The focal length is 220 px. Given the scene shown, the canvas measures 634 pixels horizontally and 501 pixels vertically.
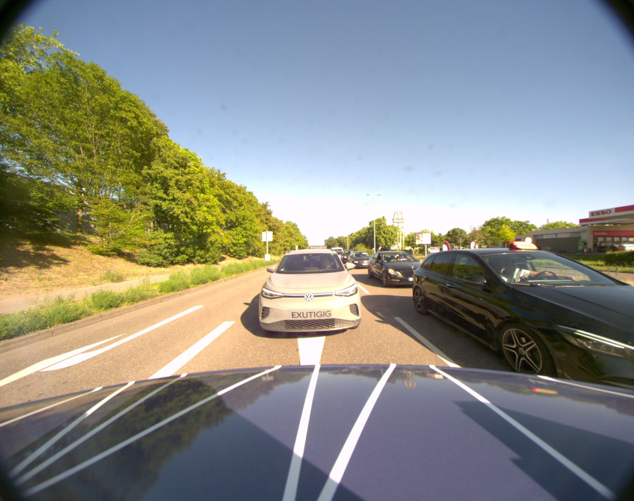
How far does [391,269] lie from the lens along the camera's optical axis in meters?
9.05

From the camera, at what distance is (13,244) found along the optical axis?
1031 cm

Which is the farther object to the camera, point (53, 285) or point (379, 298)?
point (53, 285)

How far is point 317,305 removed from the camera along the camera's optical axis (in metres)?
3.64

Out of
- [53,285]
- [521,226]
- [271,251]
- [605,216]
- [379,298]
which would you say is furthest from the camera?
[521,226]

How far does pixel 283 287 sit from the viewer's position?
13.8 feet

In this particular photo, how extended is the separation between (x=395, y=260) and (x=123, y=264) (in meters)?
15.9

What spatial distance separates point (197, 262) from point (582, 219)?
179 feet

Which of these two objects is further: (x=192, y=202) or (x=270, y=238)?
(x=270, y=238)

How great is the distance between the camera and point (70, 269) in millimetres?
10440

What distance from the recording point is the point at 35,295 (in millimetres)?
7719

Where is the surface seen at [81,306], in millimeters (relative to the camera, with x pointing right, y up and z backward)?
(-6629, -1508, -6242)

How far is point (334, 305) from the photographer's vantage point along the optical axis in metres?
3.60

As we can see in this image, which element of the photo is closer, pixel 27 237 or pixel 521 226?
pixel 27 237

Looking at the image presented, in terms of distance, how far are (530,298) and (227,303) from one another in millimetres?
7628

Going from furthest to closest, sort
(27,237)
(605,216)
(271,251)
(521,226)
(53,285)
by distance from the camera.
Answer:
(521,226), (271,251), (605,216), (27,237), (53,285)

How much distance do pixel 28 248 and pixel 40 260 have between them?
1.38 meters

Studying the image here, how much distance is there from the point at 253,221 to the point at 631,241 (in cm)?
5875

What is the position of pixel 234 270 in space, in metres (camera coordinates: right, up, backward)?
(-5.26, -1.13, -14.01)

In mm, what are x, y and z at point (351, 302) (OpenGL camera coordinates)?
(609, -900, -4033)

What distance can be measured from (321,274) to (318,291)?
87 cm

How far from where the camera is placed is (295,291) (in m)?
3.89

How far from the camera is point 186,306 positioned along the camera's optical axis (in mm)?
7463
